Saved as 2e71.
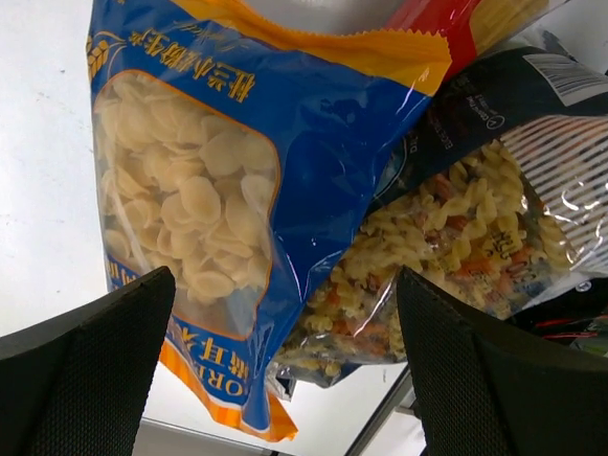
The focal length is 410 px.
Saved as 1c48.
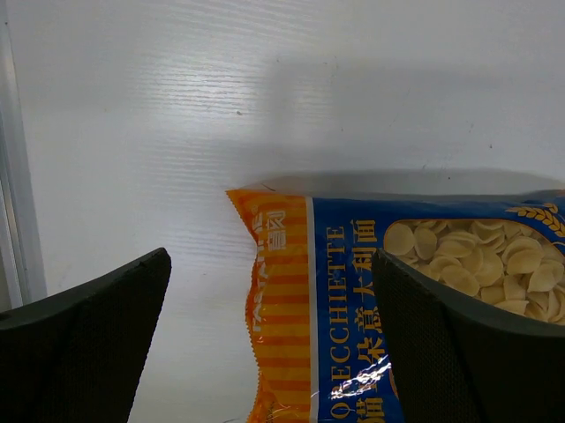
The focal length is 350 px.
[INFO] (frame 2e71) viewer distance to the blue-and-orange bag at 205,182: 172mm
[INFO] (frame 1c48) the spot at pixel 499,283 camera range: 215mm
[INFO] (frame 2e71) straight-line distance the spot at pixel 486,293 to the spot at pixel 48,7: 265mm
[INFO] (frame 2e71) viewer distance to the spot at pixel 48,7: 220mm
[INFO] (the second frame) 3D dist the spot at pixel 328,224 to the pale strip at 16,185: 231mm
